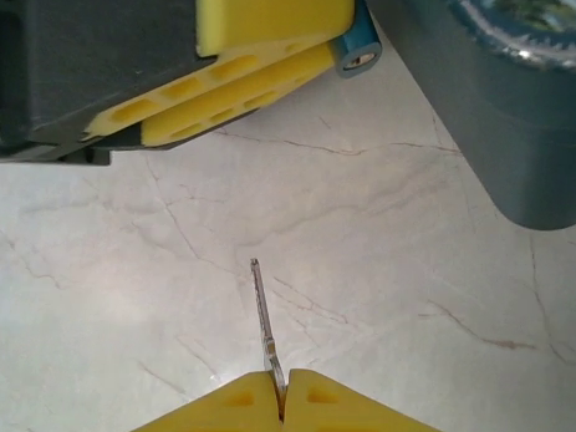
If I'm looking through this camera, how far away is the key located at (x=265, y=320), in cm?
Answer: About 16.5 centimetres from the camera.
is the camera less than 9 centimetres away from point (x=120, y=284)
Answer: Nope
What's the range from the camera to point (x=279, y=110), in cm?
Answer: Roughly 18.5 centimetres from the viewpoint.
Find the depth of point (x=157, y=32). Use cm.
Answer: 8.5 centimetres or so.
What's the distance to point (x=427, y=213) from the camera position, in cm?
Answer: It's roughly 14.8 centimetres from the lens.
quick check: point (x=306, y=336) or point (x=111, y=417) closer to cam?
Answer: That's point (x=306, y=336).
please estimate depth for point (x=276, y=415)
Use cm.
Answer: That's 7.4 centimetres.
